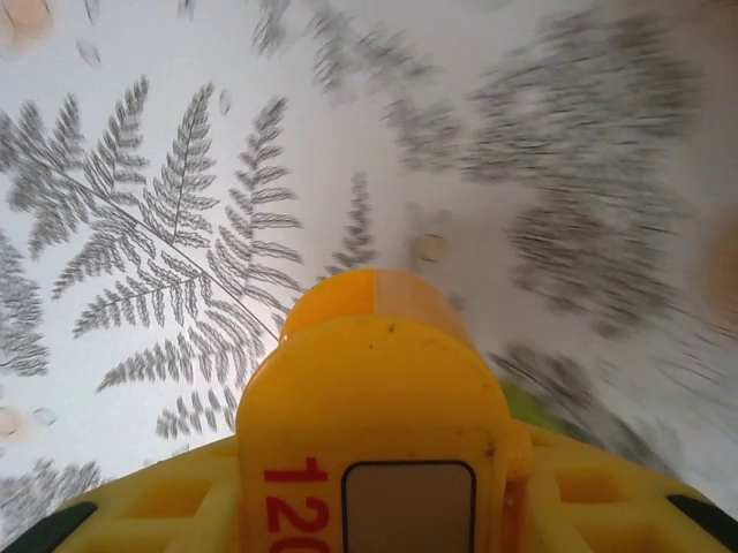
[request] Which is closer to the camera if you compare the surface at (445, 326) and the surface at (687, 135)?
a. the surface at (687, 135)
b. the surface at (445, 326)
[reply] b
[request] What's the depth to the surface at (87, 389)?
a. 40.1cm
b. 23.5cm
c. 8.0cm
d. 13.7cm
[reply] d
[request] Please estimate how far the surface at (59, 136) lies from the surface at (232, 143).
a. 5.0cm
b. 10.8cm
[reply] a
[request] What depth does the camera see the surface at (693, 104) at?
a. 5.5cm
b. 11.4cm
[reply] b
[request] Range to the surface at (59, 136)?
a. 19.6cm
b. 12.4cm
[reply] b
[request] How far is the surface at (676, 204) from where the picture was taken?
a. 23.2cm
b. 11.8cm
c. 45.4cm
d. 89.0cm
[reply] b
